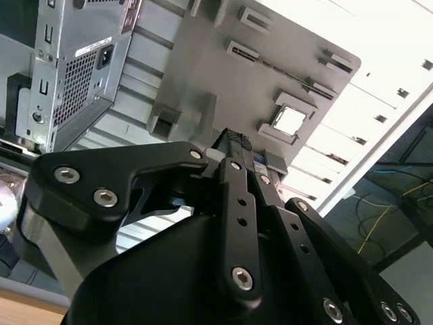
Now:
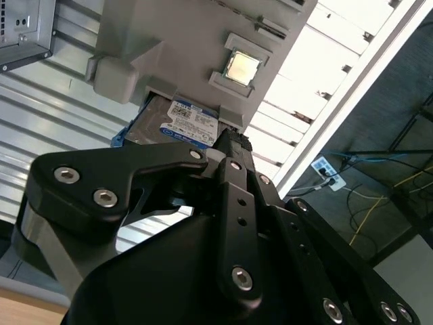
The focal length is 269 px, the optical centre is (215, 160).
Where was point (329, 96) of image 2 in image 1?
[364, 141]
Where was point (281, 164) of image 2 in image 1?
[315, 198]
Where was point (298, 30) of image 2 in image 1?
[341, 89]
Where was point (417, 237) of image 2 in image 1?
[423, 244]
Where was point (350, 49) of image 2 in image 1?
[386, 103]
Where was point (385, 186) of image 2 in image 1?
[394, 195]
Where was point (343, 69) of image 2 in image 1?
[376, 118]
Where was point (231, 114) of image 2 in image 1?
[275, 158]
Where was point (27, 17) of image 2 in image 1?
[100, 79]
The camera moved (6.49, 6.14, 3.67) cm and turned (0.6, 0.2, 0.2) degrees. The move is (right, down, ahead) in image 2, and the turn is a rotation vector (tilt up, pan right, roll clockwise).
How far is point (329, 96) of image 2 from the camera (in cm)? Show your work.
In image 1: (364, 141)
Lens distortion: small
Without the rotation = (364, 141) rotated by (-0.6, -0.2, -0.2) degrees = (363, 143)
Parallax in y = 143 - 96 = 47 px
Pixels from centre = 143 - 160 = -17 px
Depth = (focal length * move down - pixels from centre * move ahead) / parallax = (269 * 6.14 - (-17) * 3.67) / 47 = (1651.66 - (-62.39)) / 47 = 1714.05 / 47 = 36.5 cm
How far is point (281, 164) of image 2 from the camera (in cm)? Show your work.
In image 1: (315, 198)
Lens distortion: small
Without the rotation = (315, 198) rotated by (-0.6, -0.2, -0.2) degrees = (314, 200)
Parallax in y = 200 - 164 = 36 px
Pixels from centre = 200 - 160 = 40 px
Depth = (focal length * move down - pixels from centre * move ahead) / parallax = (269 * 6.14 - 40 * 3.67) / 36 = (1651.66 - 146.8) / 36 = 1504.86 / 36 = 41.8 cm
